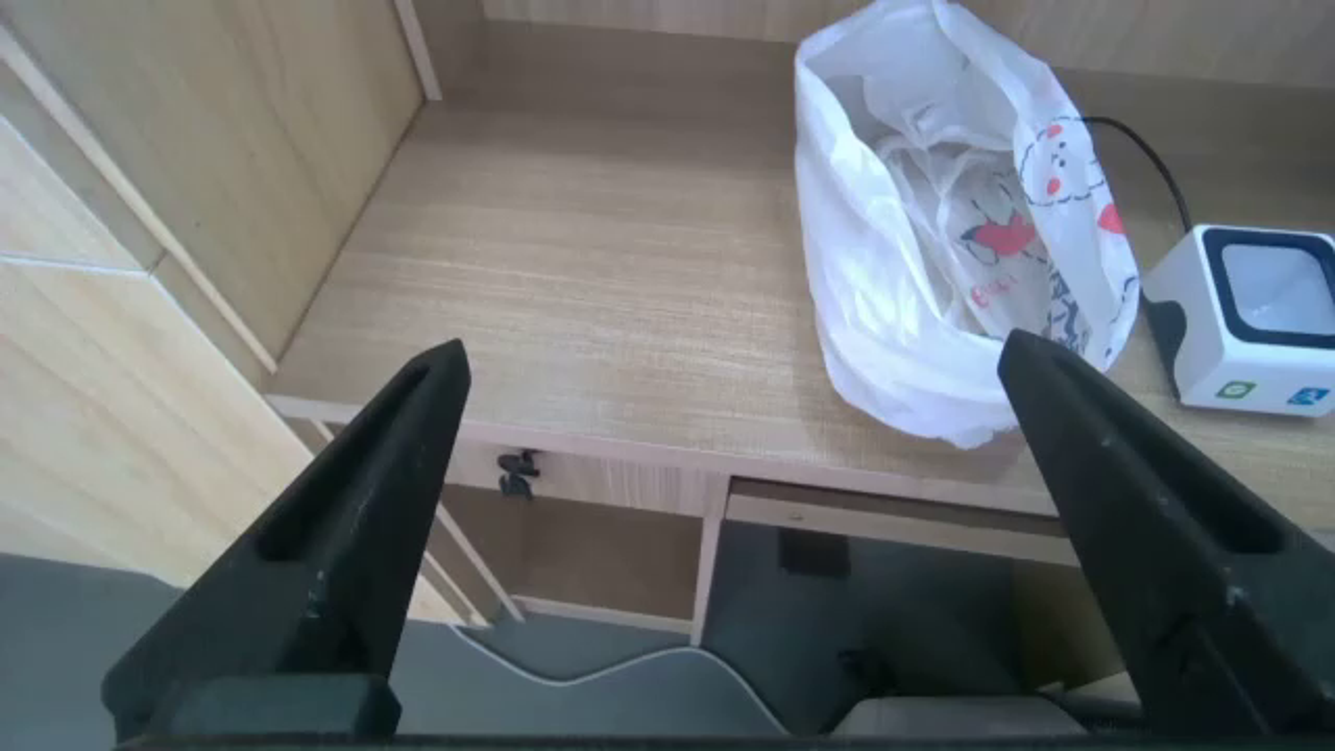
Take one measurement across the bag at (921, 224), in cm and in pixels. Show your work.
True size ≈ 19.2 cm
Edge pixels: (805, 265), (1097, 164)
Size in the image = √((1097 − 805)² + (265 − 164)²) = 309 px
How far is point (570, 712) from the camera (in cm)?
97.1
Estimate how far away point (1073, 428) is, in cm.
11.0
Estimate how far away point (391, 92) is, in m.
0.559
